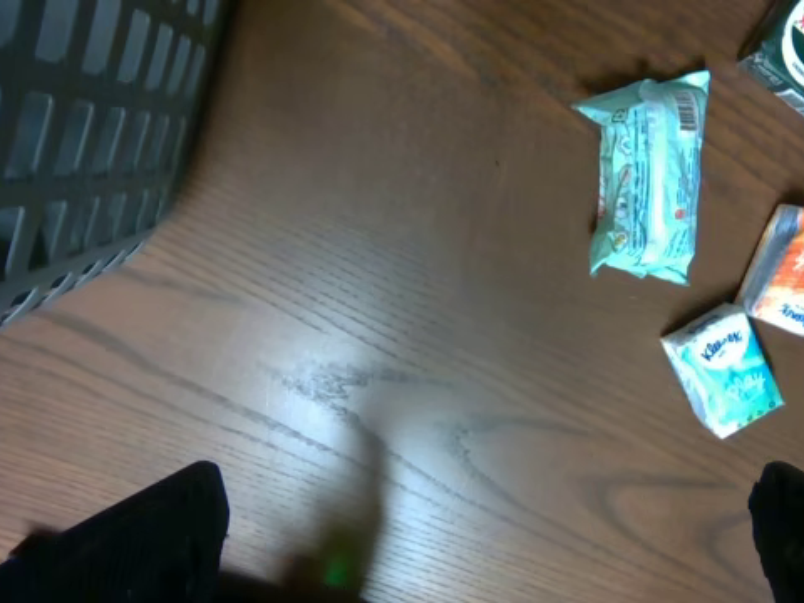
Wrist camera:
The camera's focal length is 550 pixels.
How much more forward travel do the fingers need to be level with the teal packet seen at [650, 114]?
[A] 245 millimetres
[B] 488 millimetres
A
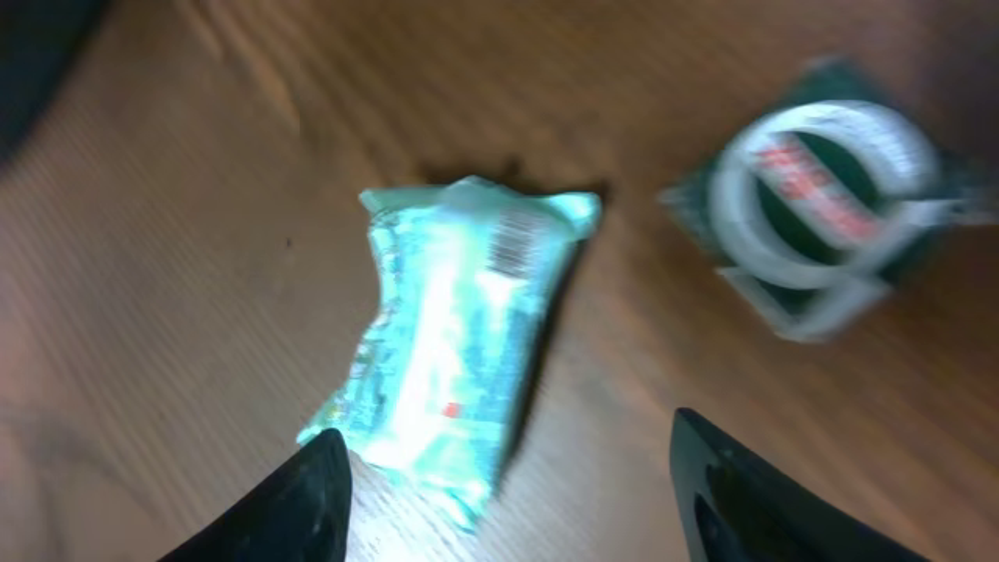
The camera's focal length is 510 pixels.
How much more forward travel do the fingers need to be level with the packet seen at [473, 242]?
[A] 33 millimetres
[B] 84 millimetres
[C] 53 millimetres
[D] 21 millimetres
B
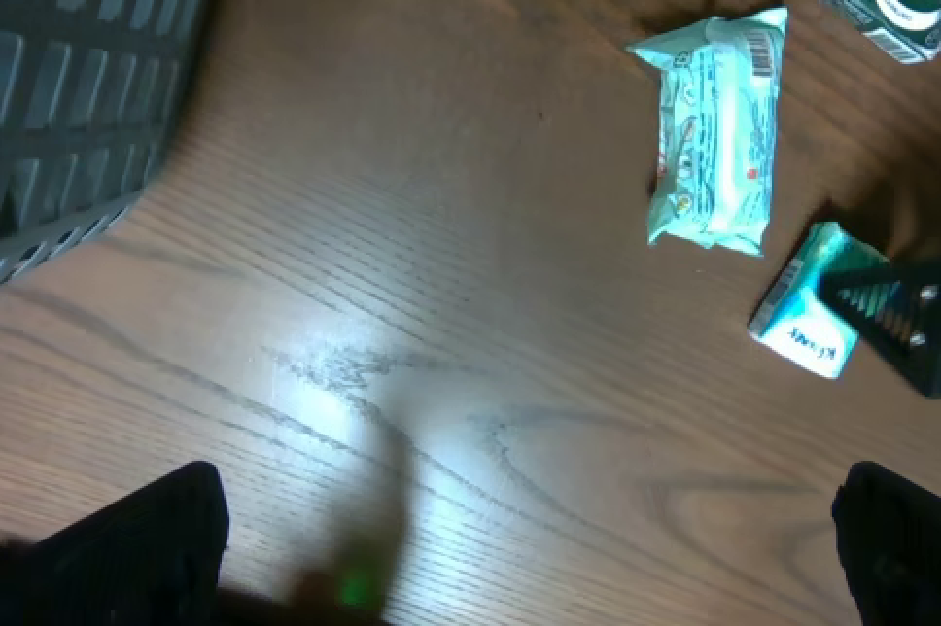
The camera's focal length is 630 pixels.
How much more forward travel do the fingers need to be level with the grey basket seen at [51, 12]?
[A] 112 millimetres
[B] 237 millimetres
A
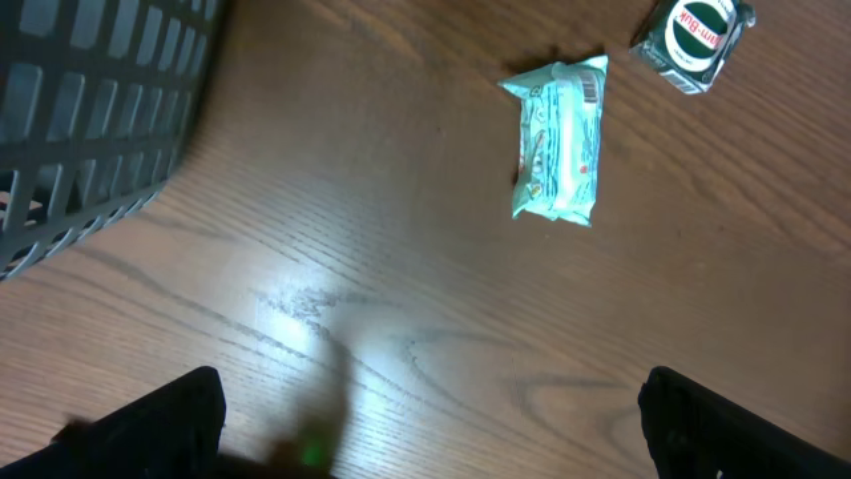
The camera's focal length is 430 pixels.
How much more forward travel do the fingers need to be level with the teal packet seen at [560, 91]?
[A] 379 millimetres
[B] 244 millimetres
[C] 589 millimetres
B
